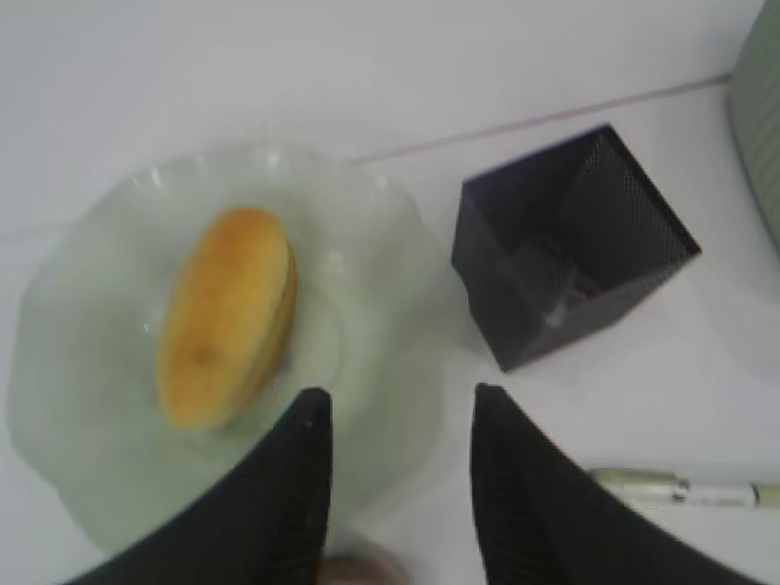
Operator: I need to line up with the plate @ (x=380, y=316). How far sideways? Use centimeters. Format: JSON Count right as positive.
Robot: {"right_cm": -0.9}
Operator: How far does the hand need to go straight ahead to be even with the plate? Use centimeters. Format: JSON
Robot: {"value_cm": 20.4}
